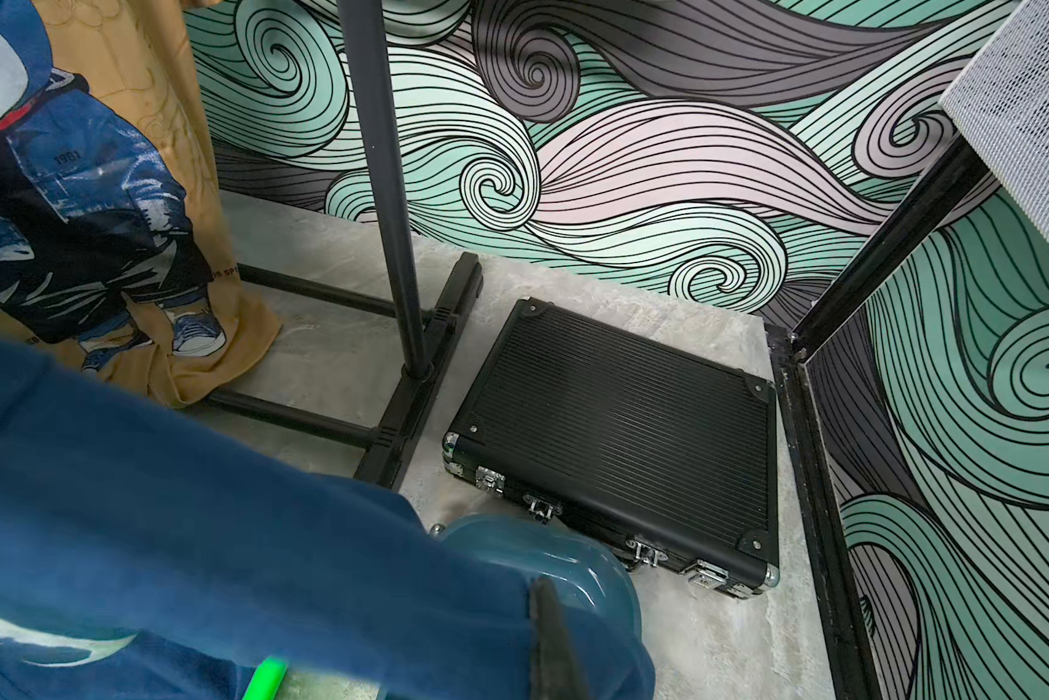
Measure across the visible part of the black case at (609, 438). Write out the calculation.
Actual size ≈ 29.0 cm
Edges: (470, 389), (776, 497)
Apparent size = √((776 − 470)² + (497 − 389)²) = 324 px
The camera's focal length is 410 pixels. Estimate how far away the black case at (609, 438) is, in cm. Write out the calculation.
Distance from the camera = focal length × actual size / apparent size = 410 × 29.0 / 324 = 36.7 cm
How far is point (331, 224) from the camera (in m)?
0.625
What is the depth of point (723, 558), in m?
0.332
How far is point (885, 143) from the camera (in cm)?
41.7
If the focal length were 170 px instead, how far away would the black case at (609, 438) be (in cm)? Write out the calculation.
Distance from the camera = focal length × actual size / apparent size = 170 × 29.0 / 324 = 15.2 cm
